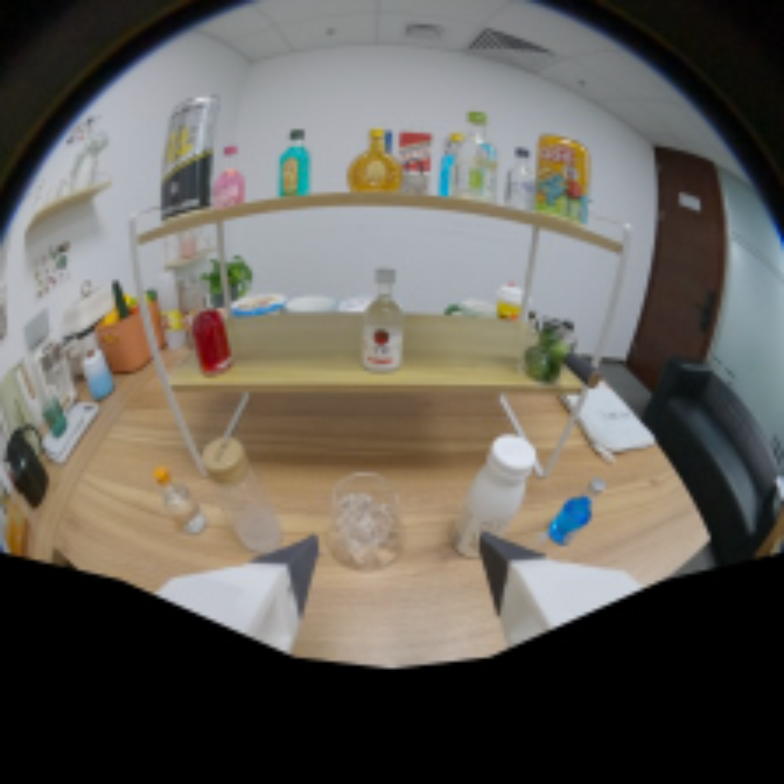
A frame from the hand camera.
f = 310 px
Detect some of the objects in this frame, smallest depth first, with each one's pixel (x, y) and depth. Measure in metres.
- clear liquor bottle: [477, 159], 0.188 m
- glass jar with lid: [243, 502], 0.232 m
- white bottle: [495, 498], 0.239 m
- glass of ice cubes: [365, 533], 0.259 m
- red bottle: [208, 327], 0.260 m
- small bottle with orange cap: [180, 502], 0.262 m
- teal bottle: [295, 169], 0.266 m
- pink bottle: [229, 190], 0.267 m
- clear liquor bottle: [383, 323], 0.271 m
- small blue bottle: [575, 512], 0.279 m
- yellow liquor bottle: [372, 169], 0.280 m
- white bottle: [519, 194], 0.282 m
- two-tier wooden shelf: [281, 351], 0.337 m
- white bottle: [173, 323], 0.643 m

